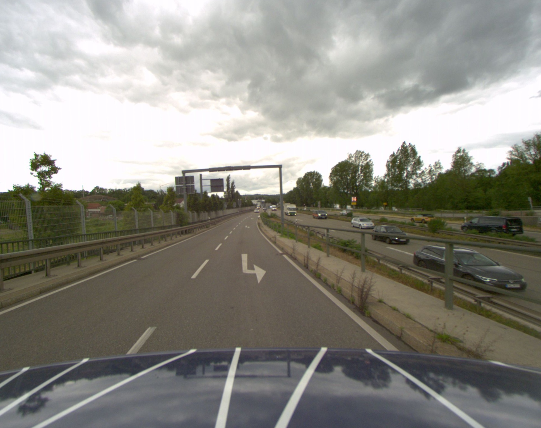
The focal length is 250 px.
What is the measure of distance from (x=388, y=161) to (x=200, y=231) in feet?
246

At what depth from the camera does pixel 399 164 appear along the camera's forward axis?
74900 millimetres

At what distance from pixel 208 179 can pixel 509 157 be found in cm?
5233

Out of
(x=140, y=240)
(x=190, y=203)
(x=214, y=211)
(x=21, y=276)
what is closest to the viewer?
(x=21, y=276)

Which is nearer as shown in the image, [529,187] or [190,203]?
[190,203]

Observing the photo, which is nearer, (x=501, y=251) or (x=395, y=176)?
(x=501, y=251)

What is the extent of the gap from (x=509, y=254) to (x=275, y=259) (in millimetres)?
18402

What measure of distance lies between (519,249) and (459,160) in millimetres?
48442

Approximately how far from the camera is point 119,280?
6899 millimetres

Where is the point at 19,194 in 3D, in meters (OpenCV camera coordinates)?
(-9.27, -0.71, 8.27)

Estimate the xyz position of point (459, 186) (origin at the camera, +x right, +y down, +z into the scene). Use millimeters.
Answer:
(40129, -5780, 61037)

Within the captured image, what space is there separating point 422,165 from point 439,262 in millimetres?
69801

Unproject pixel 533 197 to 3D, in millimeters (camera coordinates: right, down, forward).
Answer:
(42791, -2512, 48147)

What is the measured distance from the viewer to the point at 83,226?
901cm

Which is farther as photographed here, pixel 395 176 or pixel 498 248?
pixel 395 176

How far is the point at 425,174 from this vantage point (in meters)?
76.6

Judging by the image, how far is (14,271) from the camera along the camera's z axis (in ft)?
16.3

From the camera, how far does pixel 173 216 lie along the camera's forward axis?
70.1 ft

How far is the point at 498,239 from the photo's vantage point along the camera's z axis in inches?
861

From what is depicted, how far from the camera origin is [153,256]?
1128 cm

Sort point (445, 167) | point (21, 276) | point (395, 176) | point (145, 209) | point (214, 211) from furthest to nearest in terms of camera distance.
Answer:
1. point (395, 176)
2. point (445, 167)
3. point (214, 211)
4. point (145, 209)
5. point (21, 276)

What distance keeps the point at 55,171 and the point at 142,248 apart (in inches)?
230

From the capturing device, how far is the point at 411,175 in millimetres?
74099
